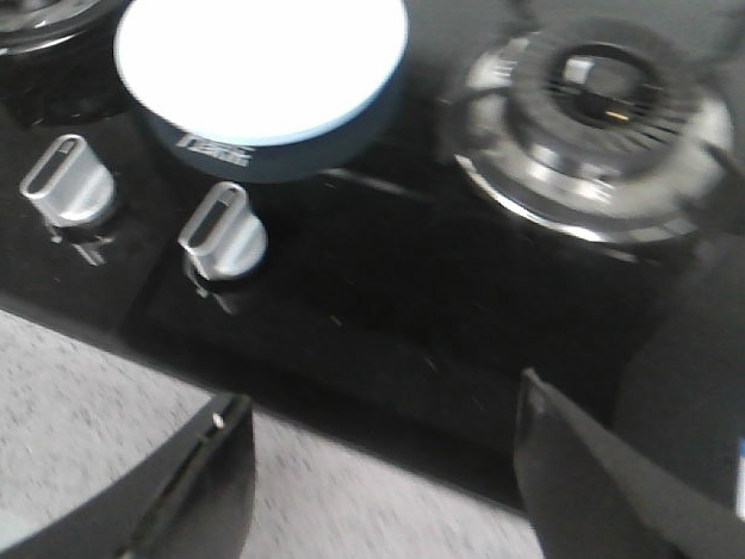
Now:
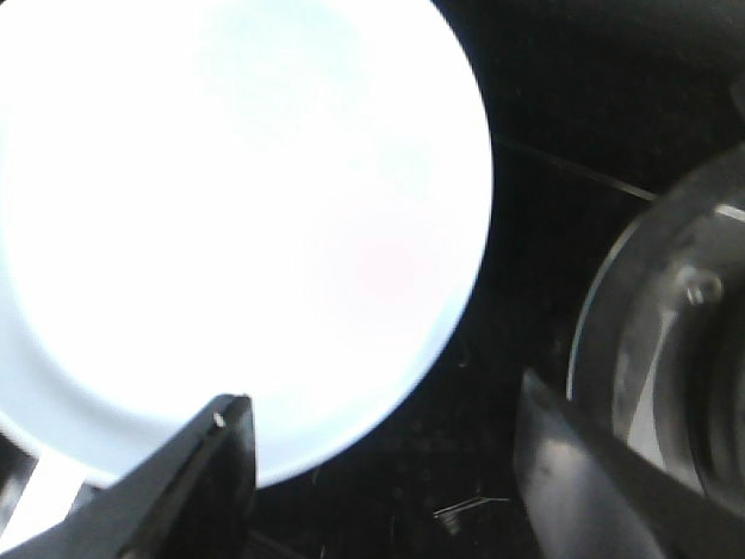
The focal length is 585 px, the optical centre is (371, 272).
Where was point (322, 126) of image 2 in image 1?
[324, 27]
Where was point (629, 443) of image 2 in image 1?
[478, 122]
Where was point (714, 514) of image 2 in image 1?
on the gripper
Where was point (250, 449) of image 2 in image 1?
on the gripper
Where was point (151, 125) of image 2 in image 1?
[238, 30]
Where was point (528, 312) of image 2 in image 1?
[429, 90]
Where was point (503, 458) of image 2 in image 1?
[421, 145]
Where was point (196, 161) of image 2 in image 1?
[261, 43]
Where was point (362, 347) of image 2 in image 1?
[348, 102]
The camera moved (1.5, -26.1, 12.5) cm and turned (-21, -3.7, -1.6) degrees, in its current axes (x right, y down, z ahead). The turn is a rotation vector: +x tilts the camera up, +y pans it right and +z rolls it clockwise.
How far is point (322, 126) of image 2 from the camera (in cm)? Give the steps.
In image 1: (324, 27)
Lens distortion: small
Without the rotation = (324, 27) rotated by (21, 3.7, 1.6) degrees = (367, -287)
Parallax in y = -287 - 126 = -413 px
Pixels from centre = -287 - 272 = -559 px
Depth = (focal length * move down - pixels from centre * move ahead) / parallax = (585 * (-26.1) - (-559) * 12.5) / (-413) = (-15268.5 - (-6987.5)) / (-413) = -8281 / (-413) = 20.1 cm
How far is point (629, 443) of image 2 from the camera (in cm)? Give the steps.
In image 1: (478, 122)
Lens distortion: small
Without the rotation = (478, 122) rotated by (21, 3.7, 1.6) degrees = (551, -144)
Parallax in y = -144 - 443 = -587 px
Pixels from centre = -144 - 272 = -416 px
Depth = (focal length * move down - pixels from centre * move ahead) / parallax = (585 * (-26.1) - (-416) * 12.5) / (-587) = (-15268.5 - (-5200)) / (-587) = -10068.5 / (-587) = 17.2 cm
